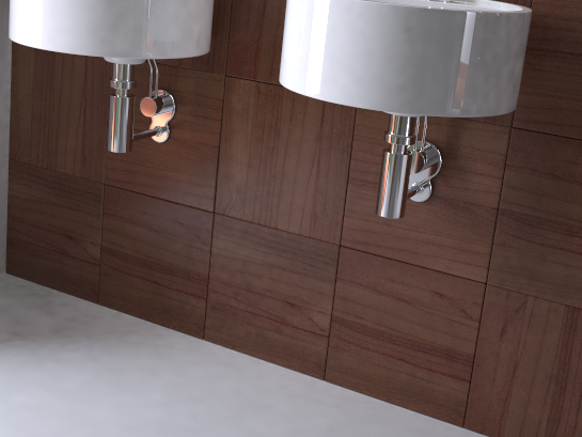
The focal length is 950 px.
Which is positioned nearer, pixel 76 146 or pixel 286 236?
pixel 286 236

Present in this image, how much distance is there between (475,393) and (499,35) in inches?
31.6

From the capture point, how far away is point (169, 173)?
7.20ft

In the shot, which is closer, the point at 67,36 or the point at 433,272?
the point at 67,36

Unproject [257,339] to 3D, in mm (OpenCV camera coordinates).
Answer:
(-77, 275, 2186)

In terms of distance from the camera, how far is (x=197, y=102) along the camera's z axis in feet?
6.94

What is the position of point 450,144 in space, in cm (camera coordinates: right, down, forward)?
(31, -15, 187)

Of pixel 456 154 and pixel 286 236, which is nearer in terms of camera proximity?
pixel 456 154

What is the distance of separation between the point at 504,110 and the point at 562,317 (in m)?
0.50

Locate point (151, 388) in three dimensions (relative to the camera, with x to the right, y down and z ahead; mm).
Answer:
(-296, 358, 2011)

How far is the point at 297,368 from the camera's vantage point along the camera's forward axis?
2156mm

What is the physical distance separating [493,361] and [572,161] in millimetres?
436

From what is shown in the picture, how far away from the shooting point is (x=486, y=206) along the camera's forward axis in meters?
1.87

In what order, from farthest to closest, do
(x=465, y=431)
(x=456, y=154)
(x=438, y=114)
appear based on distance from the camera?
(x=465, y=431), (x=456, y=154), (x=438, y=114)

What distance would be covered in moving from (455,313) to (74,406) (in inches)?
31.1

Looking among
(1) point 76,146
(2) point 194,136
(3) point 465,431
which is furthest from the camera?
(1) point 76,146

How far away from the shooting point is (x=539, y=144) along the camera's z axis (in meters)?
1.79

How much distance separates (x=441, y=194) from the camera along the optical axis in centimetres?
191

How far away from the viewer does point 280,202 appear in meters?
2.08

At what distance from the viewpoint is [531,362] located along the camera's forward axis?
1.90 meters

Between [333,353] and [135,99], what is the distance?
0.70 metres

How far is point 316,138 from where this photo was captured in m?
2.00

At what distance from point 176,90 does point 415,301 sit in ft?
2.32
